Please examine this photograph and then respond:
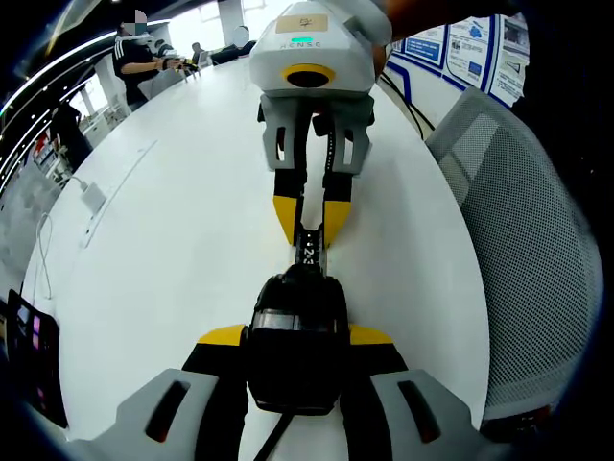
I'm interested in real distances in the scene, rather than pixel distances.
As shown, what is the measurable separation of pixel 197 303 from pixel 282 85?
0.188 metres

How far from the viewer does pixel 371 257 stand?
189 millimetres

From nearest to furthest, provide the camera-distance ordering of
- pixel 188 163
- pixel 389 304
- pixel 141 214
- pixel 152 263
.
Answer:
pixel 389 304 < pixel 152 263 < pixel 141 214 < pixel 188 163

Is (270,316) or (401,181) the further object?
(401,181)

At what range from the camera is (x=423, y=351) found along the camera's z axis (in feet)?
0.453

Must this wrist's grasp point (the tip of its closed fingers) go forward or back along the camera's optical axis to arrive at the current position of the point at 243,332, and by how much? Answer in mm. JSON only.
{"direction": "back", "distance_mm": 22}

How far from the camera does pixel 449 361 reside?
5.00 inches

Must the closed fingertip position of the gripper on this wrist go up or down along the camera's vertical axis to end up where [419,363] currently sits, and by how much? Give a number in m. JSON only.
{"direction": "down", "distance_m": 0.058}

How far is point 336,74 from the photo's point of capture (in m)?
0.082

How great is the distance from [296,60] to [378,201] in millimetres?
185

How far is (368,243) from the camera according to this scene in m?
0.198

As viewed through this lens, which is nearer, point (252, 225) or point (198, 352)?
point (198, 352)

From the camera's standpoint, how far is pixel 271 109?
0.137 metres

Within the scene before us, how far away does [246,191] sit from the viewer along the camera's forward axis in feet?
0.789

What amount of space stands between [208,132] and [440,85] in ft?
8.483

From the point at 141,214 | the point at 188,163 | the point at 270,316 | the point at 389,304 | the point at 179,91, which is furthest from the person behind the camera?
the point at 179,91

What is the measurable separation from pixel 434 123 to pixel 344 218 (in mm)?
2627

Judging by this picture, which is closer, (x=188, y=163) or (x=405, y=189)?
(x=405, y=189)

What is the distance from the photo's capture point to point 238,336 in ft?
0.291

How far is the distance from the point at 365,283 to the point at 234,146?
0.282 meters

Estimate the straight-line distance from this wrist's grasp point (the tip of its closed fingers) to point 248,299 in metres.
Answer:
0.076

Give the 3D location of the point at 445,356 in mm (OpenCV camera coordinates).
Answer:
(138, 117, 131)

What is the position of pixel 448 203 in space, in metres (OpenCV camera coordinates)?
(0.196, -0.041, 0.217)

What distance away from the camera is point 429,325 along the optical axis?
15.0 cm

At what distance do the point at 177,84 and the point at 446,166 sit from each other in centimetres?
152.4

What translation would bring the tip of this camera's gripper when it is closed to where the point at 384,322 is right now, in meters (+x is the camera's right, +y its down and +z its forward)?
(0.070, 0.019, 0.041)

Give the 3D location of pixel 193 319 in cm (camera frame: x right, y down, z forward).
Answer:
(-9.9, 7.8, 15.5)
